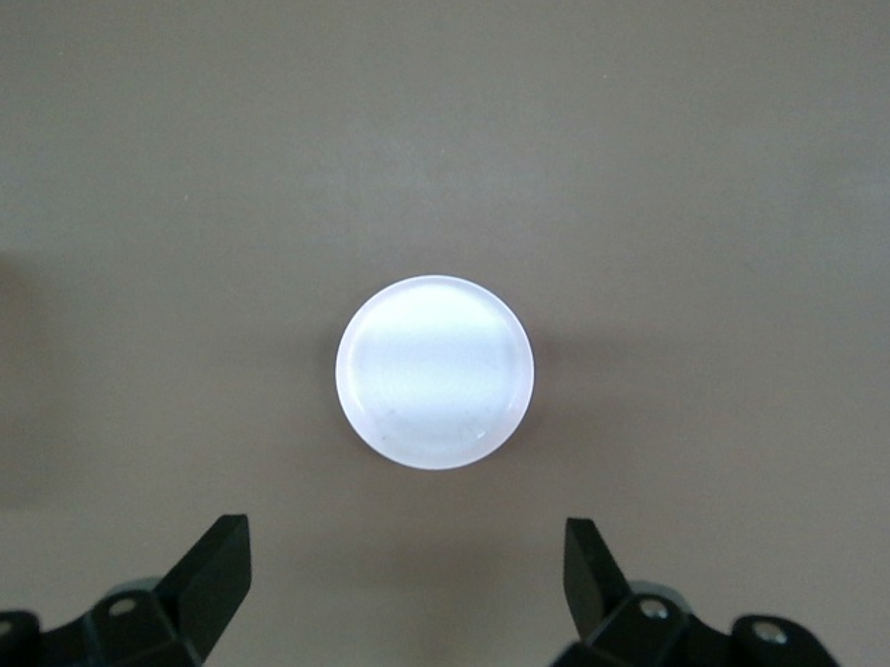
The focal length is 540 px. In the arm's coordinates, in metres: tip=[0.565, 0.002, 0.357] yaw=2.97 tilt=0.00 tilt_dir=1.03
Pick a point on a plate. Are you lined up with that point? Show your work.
Plate: at (434, 355)
Where the gripper would land: (434, 353)
Gap right in the picture ≈ 0.000 m
Gap up in the picture ≈ -0.001 m
Picture right, in the arm's axes = (cos(yaw), sin(yaw)) = (cos(2.97), sin(2.97)) = (-0.985, 0.171)
Picture up, in the arm's axes = (-sin(yaw), cos(yaw)) = (-0.171, -0.985)
Move = gap right × picture right + gap up × picture up = 0.000 × (-0.985, 0.171) + (-0.001) × (-0.171, -0.985) = (0.000, 0.001) m
Target = tip + move = (0.565, 0.002) + (0.000, 0.001) = (0.565, 0.003) m
Length of the move = √(0.000² + 0.001²) = 0.001 m
Lined up (within 0.02 m)? 0.001 < 0.02, so yes
